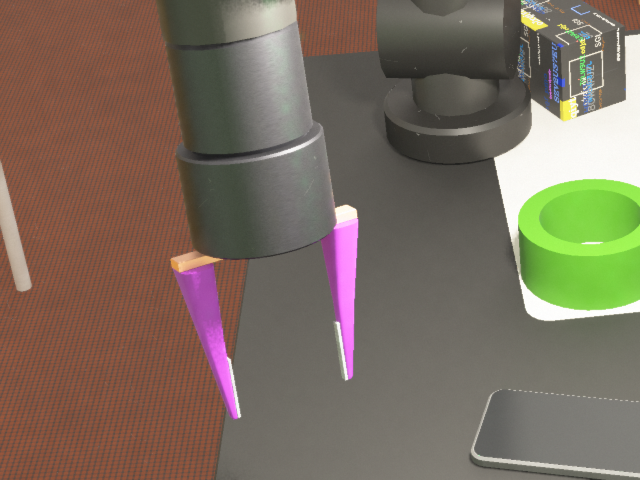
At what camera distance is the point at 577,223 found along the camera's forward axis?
1.291m

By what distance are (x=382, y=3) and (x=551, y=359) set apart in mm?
364

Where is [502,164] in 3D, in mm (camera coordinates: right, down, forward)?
(154, -64, 1416)

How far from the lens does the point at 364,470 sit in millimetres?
1104

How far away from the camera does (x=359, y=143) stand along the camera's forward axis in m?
1.476

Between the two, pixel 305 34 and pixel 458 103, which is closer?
pixel 458 103

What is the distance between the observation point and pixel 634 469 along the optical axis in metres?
1.062

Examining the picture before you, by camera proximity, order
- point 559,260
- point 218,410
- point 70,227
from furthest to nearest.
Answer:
point 70,227, point 218,410, point 559,260

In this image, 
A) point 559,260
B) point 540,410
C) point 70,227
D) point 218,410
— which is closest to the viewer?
point 540,410

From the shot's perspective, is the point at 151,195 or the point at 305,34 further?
the point at 305,34

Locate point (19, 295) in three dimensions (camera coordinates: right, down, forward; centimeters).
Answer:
(-54.4, 10.0, 302.7)

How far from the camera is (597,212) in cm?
128.4

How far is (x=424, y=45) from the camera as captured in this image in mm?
1381

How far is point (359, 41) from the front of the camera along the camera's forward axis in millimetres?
3751

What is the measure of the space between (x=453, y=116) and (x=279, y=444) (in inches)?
15.85

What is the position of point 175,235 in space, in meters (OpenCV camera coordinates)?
(-0.271, -0.008, 3.141)

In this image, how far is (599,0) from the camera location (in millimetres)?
3788

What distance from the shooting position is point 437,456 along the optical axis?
1107mm

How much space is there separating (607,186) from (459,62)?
0.605ft

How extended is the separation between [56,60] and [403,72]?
100.14 inches

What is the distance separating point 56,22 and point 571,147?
277.3 cm

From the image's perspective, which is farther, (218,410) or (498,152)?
(218,410)

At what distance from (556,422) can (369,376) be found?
0.147 m
